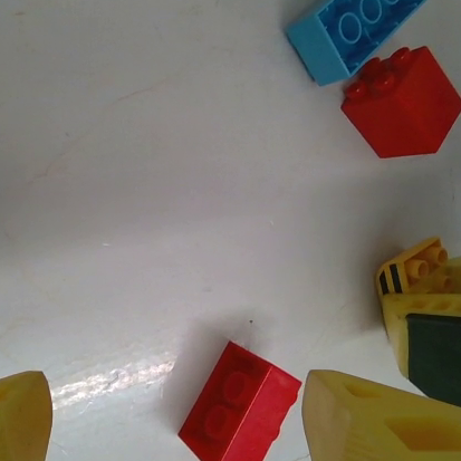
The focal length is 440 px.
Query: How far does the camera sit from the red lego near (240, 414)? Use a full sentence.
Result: From the lens, the red lego near (240, 414) is about 6.8 in away.
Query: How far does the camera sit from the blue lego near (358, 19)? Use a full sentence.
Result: From the lens, the blue lego near (358, 19) is about 7.6 in away.
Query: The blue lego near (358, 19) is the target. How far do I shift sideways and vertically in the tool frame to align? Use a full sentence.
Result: Aligning the claw with the blue lego near (358, 19) in the tool frame takes 3.2 in to the right and 2.9 in up.
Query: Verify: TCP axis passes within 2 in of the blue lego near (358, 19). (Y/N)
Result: N.
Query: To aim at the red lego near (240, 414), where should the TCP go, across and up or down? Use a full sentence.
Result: To center the red lego near (240, 414) on the tool axis, the gripper moves 1.0 in to the right and 2.7 in down.
